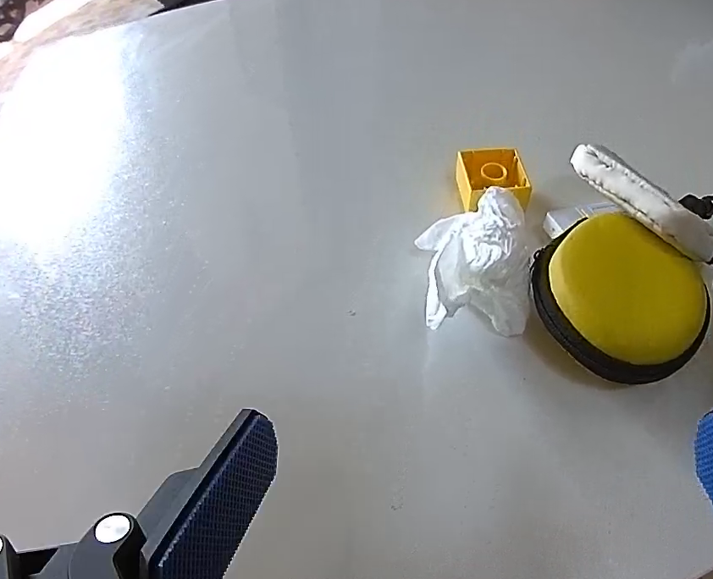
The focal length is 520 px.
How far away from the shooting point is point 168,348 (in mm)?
235

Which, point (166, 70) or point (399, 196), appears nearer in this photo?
point (399, 196)

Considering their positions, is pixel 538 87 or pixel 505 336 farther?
pixel 538 87

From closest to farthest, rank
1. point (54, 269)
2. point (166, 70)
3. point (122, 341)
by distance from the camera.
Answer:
point (122, 341) → point (54, 269) → point (166, 70)

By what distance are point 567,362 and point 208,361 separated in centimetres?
16.0

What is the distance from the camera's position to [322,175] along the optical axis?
11.47 inches

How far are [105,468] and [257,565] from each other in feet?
0.266

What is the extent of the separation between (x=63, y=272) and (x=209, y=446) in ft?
0.473

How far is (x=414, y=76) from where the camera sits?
344 millimetres

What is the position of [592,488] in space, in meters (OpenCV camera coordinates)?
(0.089, 0.081, 0.180)

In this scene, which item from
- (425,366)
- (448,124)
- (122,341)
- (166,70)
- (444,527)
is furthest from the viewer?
(166,70)

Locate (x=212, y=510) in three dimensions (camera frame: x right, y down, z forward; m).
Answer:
(-0.029, 0.040, 0.089)

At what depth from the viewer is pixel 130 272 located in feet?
0.864

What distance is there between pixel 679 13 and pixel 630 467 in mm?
489

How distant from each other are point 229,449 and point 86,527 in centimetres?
14.7

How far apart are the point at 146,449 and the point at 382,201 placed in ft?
0.564

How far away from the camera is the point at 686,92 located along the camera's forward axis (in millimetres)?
327

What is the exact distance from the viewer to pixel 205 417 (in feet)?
0.704

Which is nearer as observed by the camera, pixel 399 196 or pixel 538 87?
pixel 399 196

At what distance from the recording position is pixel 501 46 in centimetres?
36.6

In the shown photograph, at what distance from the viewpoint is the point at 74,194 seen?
30.6 centimetres

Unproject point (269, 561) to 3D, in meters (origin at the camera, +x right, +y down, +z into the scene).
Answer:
(-0.038, 0.102, 0.179)

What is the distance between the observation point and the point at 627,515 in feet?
0.561
